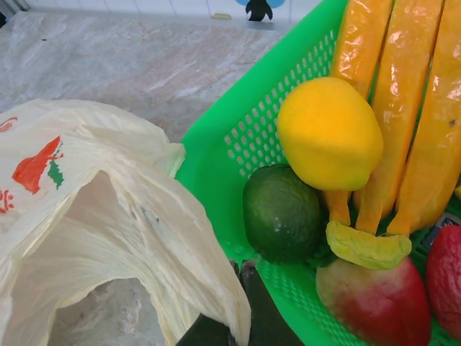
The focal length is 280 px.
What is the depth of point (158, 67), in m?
0.387
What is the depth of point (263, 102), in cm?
20.6
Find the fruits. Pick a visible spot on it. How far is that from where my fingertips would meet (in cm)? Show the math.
Where the fingertips would meet: at (239, 276), depth ≈ 9.5 cm
Fruits: at (330, 133), depth ≈ 16.9 cm
Ahead = object depth - fingertip depth = 16.9 - 9.5 = 7.4 cm
Right of the fingertips ≈ 5.6 cm
Down from the fingertips ≈ -5.9 cm
Distance = sqrt(ahead^2 + right^2 + down^2) = sqrt(7.4^2 + 5.6^2 + (-5.9)^2) = 11.0 cm
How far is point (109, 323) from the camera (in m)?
0.240
